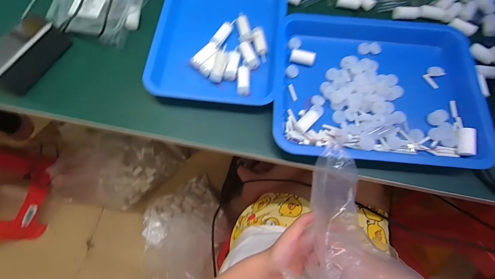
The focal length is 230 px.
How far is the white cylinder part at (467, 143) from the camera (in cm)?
36.3
